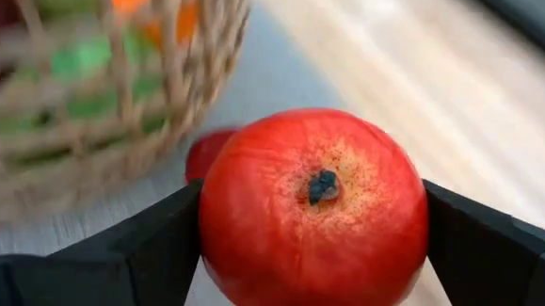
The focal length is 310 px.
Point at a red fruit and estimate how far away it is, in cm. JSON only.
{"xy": [315, 234], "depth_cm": 7.7}
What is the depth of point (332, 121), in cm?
9.2
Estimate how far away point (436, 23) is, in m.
0.321
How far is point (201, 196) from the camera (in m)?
0.090
